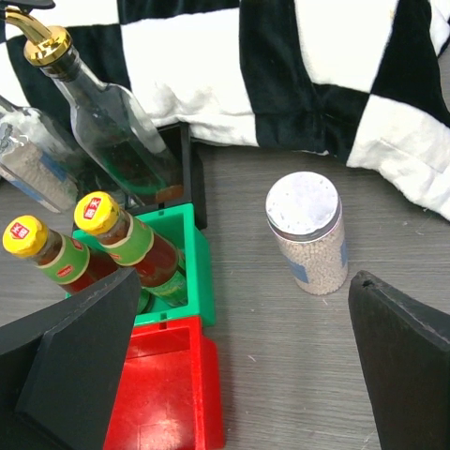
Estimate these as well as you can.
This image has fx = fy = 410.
1. distance gripper fingertips→the jar at x=304, y=202 (cm)?
Roughly 17.2 centimeters.
